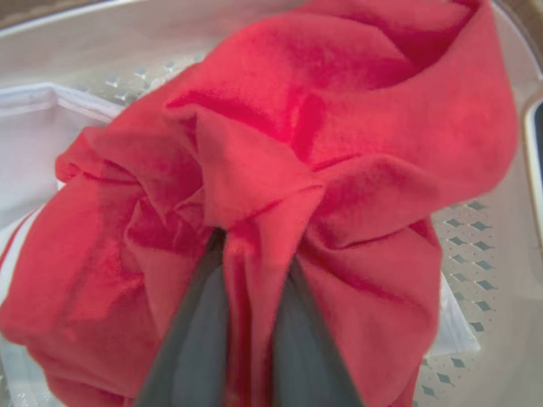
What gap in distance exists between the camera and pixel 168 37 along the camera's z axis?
95 mm

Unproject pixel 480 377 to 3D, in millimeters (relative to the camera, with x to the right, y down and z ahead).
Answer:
(121, 101, 170)

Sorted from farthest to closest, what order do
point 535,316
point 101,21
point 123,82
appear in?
1. point 535,316
2. point 123,82
3. point 101,21

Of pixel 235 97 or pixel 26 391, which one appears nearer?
pixel 235 97

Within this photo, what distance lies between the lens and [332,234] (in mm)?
95

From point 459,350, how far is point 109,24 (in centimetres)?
25.2

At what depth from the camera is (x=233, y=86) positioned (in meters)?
0.085

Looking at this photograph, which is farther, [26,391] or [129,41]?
[26,391]

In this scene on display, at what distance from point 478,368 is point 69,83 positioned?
10.16 inches

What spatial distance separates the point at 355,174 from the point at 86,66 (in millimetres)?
101

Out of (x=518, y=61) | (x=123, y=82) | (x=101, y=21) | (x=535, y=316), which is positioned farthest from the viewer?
(x=535, y=316)

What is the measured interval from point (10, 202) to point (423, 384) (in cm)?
24.6

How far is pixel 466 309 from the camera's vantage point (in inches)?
7.59

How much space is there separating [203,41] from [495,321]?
0.732 feet

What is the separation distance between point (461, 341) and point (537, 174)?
11.2 cm

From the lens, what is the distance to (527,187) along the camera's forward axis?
153 millimetres

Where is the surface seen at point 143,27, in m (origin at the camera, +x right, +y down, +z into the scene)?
(-0.043, -0.059, 0.086)

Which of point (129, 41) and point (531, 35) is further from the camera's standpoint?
point (531, 35)

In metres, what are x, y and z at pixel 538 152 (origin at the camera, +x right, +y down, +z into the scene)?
(0.131, -0.025, 0.144)

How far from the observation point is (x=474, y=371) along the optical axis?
17.4 cm

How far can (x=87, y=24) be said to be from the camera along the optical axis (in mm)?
78

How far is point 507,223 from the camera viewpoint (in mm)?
166

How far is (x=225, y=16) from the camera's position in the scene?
3.84 inches
